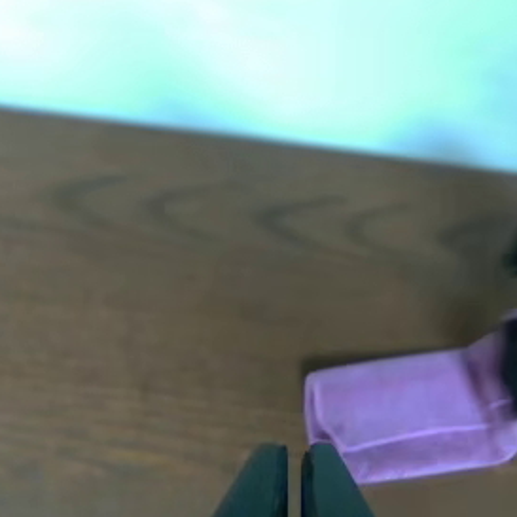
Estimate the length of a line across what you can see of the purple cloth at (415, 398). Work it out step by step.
True size ≈ 10.7 cm
Opposite edges: (406, 356), (431, 475)
Size in the image = √((431 − 406)² + (475 − 356)²) = 122 px
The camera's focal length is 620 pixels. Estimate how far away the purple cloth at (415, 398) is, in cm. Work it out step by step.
Distance = focal length × true size / size in the image = 620 × 10.7 / 122 = 54.4 cm
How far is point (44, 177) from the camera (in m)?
0.586
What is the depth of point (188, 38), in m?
0.582
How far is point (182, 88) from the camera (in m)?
0.628
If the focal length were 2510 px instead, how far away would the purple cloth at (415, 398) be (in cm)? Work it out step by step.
Distance = focal length × true size / size in the image = 2510 × 10.7 / 122 = 220.1 cm
